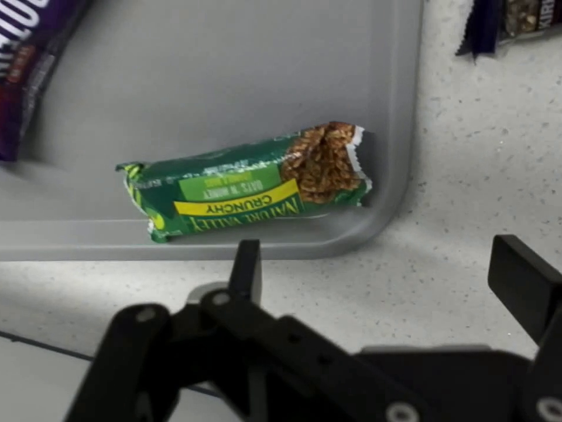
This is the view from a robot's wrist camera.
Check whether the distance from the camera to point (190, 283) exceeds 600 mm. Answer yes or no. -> No.
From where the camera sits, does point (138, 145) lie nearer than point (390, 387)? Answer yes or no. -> No.
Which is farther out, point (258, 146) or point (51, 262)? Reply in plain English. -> From the camera's viewpoint, the farther of point (258, 146) and point (51, 262) is point (51, 262).
